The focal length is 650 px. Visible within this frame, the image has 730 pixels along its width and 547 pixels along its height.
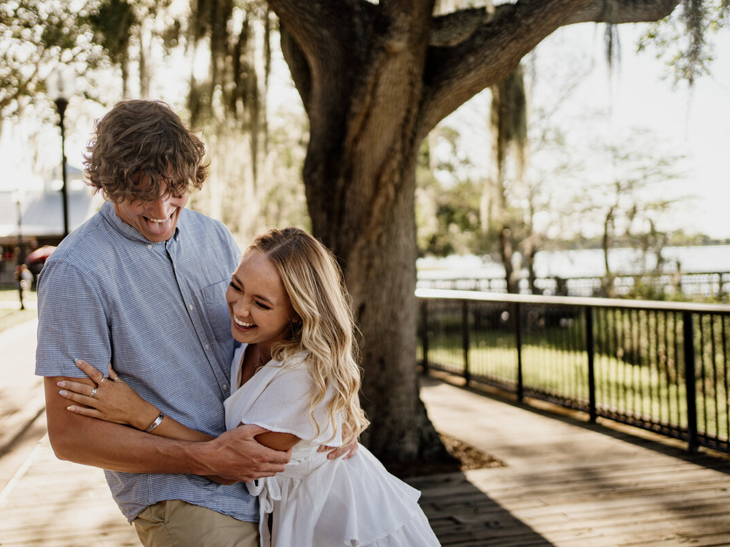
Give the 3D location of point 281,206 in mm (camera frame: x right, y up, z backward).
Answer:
(-2430, 1942, -18995)

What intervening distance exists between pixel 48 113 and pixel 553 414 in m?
9.63

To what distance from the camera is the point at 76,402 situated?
1550 millimetres

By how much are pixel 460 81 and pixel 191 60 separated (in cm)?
239

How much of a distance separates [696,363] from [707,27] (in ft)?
13.5

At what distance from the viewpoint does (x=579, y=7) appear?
12.5 feet

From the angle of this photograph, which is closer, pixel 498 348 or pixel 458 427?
pixel 458 427

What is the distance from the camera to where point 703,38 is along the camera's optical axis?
149 inches

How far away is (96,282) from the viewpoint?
1613 millimetres

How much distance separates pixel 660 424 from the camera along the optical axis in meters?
5.15

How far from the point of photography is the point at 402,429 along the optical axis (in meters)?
4.69

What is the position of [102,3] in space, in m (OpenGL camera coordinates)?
(-2.43, 2.50, -6.03)

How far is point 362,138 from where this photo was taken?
4.09 m

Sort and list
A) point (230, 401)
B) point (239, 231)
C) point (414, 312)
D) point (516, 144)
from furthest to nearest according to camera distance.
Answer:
point (239, 231)
point (516, 144)
point (414, 312)
point (230, 401)

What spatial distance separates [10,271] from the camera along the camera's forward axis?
35.8 feet

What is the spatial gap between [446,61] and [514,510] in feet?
9.25

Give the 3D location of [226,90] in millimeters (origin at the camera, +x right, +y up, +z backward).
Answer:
(-1190, 1576, -5615)

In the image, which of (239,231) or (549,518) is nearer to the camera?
(549,518)

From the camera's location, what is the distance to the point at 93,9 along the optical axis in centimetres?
662

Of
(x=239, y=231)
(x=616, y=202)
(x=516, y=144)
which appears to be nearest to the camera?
(x=516, y=144)

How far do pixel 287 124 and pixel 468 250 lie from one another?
27.5ft

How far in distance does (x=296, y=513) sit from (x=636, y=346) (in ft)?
16.5

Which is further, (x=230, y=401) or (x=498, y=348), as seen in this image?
(x=498, y=348)
